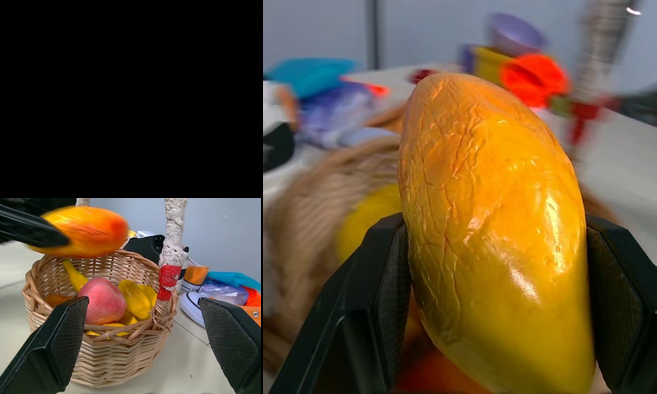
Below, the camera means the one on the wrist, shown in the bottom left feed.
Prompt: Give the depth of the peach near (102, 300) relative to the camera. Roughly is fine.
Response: Approximately 20 centimeters.

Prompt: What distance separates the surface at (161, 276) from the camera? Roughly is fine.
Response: It's 14 centimeters away.

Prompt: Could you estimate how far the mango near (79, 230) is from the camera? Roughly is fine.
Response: It's 15 centimeters away.

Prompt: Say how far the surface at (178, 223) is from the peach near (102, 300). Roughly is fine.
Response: Best guess: 12 centimeters.

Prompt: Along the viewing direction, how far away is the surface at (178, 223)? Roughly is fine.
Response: The surface at (178, 223) sits about 12 centimeters away.

